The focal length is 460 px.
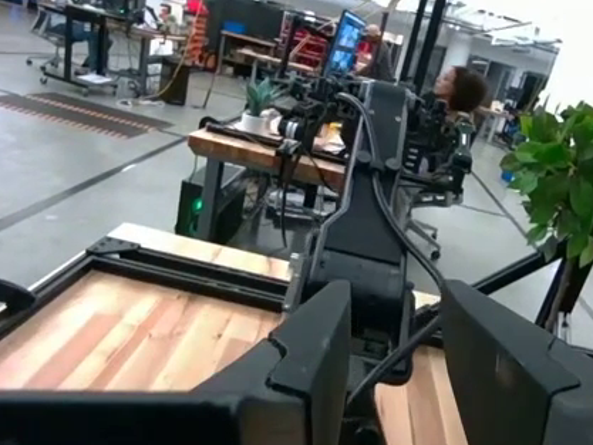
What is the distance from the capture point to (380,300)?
0.30 m

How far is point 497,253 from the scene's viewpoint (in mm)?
3728

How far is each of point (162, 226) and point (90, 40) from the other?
147.62 inches

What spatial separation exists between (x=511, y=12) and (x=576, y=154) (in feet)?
16.72

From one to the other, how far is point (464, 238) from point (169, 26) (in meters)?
4.11

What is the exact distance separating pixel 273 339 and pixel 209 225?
2050 millimetres

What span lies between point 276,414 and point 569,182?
0.51 meters

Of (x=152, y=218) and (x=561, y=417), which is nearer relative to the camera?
(x=561, y=417)

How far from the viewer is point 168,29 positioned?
216.47 inches

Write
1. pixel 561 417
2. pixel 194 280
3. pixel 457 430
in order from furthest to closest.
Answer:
pixel 194 280 > pixel 457 430 > pixel 561 417

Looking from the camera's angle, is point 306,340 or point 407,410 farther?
point 407,410

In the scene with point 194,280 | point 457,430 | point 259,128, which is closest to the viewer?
point 457,430

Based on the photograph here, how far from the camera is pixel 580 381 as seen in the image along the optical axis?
5.6 cm

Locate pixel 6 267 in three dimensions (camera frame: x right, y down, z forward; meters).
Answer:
(-1.383, 0.220, 2.419)

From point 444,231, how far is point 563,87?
2.22 meters

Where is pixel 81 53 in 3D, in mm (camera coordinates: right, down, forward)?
(-2608, -2080, 6045)

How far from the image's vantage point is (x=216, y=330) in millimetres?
691

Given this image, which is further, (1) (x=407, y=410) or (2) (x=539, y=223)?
(1) (x=407, y=410)

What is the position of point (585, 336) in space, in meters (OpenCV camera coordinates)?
(1.800, 0.715, 2.648)

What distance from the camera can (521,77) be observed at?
15.754 ft

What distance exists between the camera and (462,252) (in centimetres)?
362.1

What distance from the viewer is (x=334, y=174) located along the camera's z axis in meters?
1.75

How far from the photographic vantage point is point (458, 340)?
0.284ft
